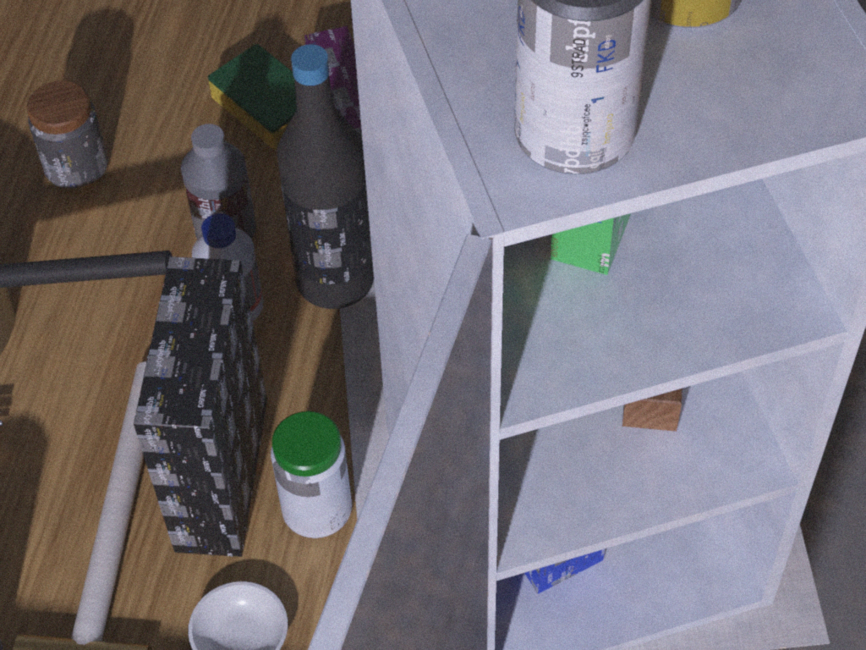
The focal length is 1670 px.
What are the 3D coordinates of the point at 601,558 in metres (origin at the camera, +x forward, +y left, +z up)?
(1.415, -0.143, -0.197)

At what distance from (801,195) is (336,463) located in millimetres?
474

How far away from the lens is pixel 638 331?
1.08 m

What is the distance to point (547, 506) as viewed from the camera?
4.029ft

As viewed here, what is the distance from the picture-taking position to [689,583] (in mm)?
1407

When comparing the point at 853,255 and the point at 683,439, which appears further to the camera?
the point at 683,439

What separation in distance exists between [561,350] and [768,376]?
0.780 feet

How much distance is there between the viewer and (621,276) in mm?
1101

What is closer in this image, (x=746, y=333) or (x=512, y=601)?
(x=746, y=333)

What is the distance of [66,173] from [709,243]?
30.64 inches

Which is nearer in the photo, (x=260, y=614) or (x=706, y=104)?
(x=706, y=104)

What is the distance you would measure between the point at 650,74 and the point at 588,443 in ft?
1.30

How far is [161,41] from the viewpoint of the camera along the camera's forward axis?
1801 millimetres

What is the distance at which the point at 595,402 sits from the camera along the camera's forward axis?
104.6cm

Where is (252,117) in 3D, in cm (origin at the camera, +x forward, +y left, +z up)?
(170.2, 18.4, 21.1)

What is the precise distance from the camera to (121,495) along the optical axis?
4.772ft

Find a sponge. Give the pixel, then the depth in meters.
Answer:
(256, 92), 1.712 meters

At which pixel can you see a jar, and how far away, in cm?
[67, 134], 162.0 cm

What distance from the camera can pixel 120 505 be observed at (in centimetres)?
144.9
